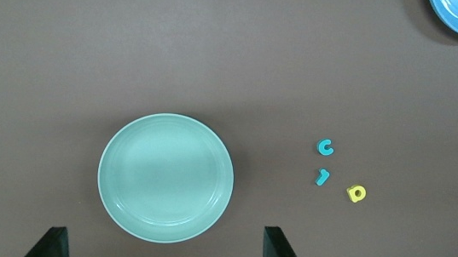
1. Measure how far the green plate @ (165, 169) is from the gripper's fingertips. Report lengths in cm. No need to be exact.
34 centimeters
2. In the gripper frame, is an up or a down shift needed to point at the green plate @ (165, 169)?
down
